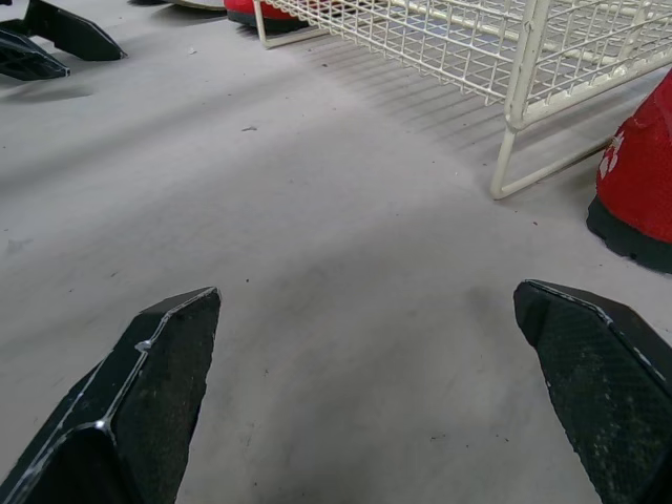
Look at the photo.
how much further back is the point at (84,25) compared to the point at (287,266)
(in cm) Roughly is fine. Don't use digits.
Answer: Seventeen centimetres.
Need to know the nearer one: the point at (85,316) or the point at (253,393).
Answer: The point at (253,393).
Compare the depth of the point at (429,418) and the point at (124,364); which is closer to the camera?
Answer: The point at (124,364).
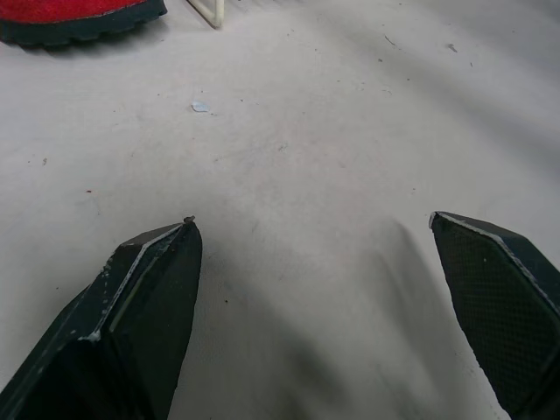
how much further back is the point at (187,171) compared to the point at (527,262)
(in cm) Roughly is fine. Don't use digits.
Answer: Five centimetres.
Need to know the nearer one: the point at (135,297) or the point at (347,317).
Answer: The point at (135,297).
Compare the depth of the point at (78,357) and the point at (469,133); which is closer to the camera?
Answer: The point at (78,357).
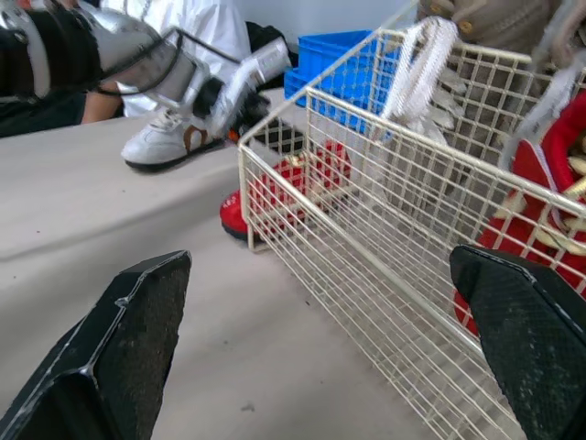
how much further back is the point at (51,55) compared to the point at (558,93)
(in cm) Roughly is fine. Don't use digits.
Answer: Seven centimetres.
Need to know the nearer one: the point at (224,374) or the point at (520,308).
Answer: The point at (520,308).
Compare the depth of the point at (111,330) and the point at (294,288); which is closer to the camera?
Answer: The point at (111,330).
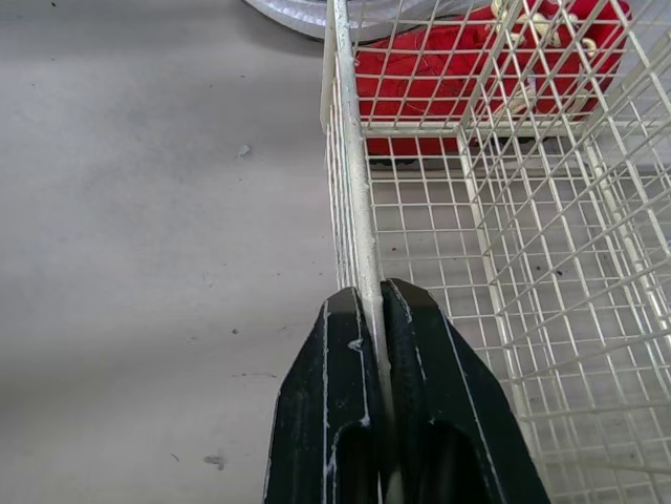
how much further back is the point at (41,98) compared to the point at (239,383)
(in cm) Roughly is fine. Don't use digits.
Answer: Five centimetres.
Need to know the nearer one: the point at (281,50) or the point at (115,414).
Answer: The point at (115,414).
